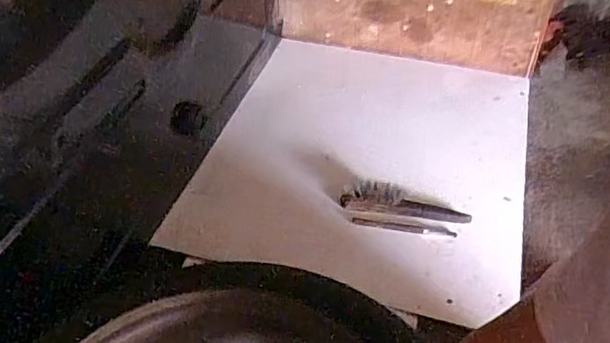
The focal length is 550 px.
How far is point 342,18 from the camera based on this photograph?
3.875 feet

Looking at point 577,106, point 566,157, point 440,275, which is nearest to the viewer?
point 440,275

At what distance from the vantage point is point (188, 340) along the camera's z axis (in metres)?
0.576

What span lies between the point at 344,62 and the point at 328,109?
0.534 feet

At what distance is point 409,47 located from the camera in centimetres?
117.2

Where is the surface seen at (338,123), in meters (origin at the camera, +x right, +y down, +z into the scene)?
(0.065, -0.092, 1.051)

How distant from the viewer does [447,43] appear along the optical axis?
3.747 feet

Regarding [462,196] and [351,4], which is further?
[351,4]

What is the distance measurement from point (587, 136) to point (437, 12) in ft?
3.735

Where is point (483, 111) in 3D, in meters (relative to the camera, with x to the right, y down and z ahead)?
(0.349, -0.118, 1.069)

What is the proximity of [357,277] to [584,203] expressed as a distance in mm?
1187

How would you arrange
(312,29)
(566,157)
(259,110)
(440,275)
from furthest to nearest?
(566,157) → (312,29) → (259,110) → (440,275)

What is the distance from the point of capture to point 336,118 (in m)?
1.063

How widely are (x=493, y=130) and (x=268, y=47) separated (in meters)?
0.515

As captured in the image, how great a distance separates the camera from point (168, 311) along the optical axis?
565 millimetres

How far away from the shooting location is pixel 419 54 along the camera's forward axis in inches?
46.29

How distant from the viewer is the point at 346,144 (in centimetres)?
101.7

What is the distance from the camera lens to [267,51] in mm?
1214

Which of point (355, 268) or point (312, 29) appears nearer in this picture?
point (355, 268)

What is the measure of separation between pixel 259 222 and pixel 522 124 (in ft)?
1.774

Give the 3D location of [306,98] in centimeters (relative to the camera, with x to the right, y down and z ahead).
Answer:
(0.4, -14.8, 111.2)

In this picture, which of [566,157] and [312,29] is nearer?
[312,29]

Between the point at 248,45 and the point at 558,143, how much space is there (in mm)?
1240
